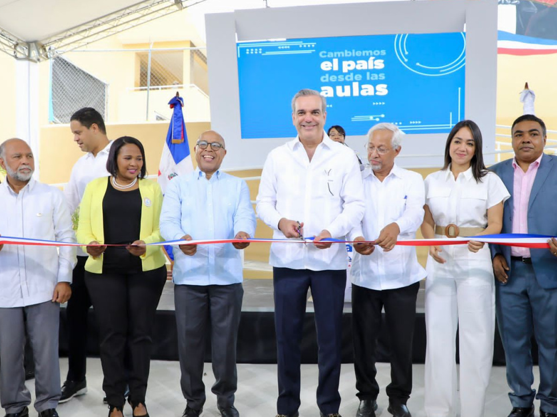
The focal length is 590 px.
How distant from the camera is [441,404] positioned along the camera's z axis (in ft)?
9.86

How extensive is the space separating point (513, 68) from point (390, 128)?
12.6 m

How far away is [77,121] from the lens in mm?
3743

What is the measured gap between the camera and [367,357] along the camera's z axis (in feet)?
10.4

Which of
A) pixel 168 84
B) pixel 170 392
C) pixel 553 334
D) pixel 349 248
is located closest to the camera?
pixel 553 334

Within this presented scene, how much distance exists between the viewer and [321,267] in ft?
9.82

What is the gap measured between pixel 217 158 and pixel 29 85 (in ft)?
17.4

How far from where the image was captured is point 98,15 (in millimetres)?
7560

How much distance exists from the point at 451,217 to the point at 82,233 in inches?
76.1

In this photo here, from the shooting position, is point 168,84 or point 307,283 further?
point 168,84

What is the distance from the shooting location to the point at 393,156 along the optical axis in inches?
122

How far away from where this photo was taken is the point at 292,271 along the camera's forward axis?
3036mm

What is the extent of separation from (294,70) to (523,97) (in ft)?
8.92

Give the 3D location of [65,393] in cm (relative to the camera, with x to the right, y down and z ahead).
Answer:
(-128, 112, 360)

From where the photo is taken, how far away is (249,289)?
5443 mm

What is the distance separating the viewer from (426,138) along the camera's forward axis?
18.8 ft

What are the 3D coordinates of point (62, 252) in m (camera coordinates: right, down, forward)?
(-1.17, 0.24, 3.25)

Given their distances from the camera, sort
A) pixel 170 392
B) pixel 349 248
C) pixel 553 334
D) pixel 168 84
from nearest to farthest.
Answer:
pixel 553 334, pixel 170 392, pixel 349 248, pixel 168 84

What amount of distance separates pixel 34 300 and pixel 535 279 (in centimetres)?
261

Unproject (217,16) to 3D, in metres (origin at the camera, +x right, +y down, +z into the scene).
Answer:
(-0.58, -1.85, 5.69)

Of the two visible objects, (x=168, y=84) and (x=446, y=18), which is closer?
(x=446, y=18)

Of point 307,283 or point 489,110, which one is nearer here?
point 307,283

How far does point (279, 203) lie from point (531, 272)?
1358mm
